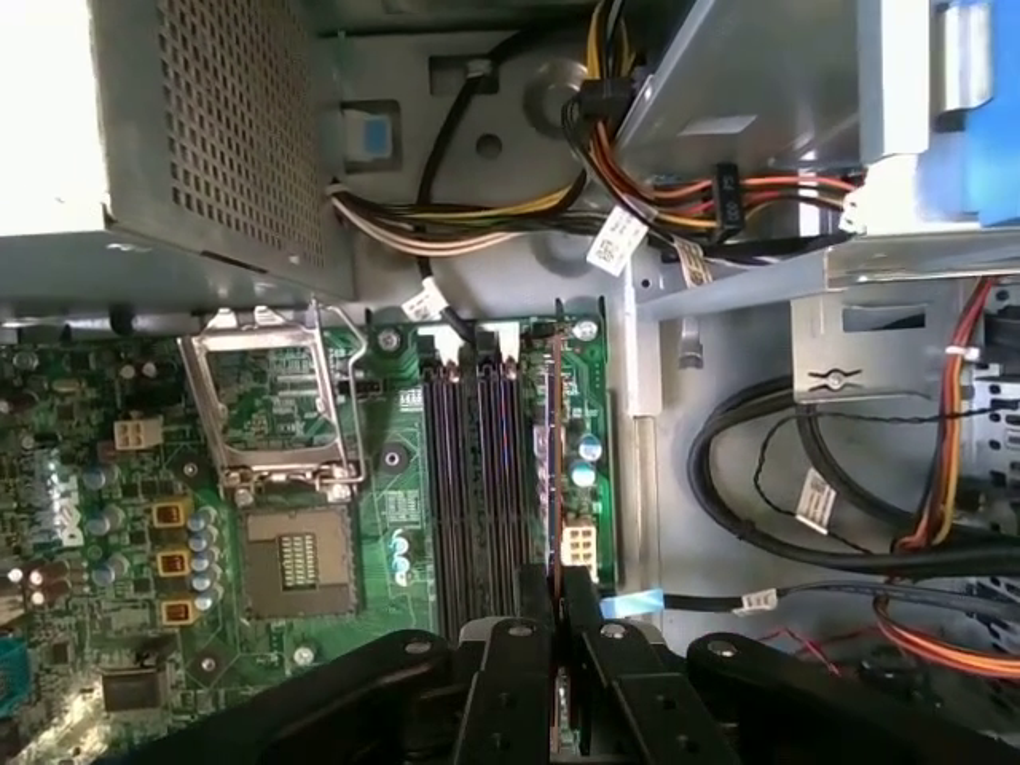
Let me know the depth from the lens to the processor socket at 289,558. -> About 23.3cm.
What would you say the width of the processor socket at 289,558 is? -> About 4.0cm.
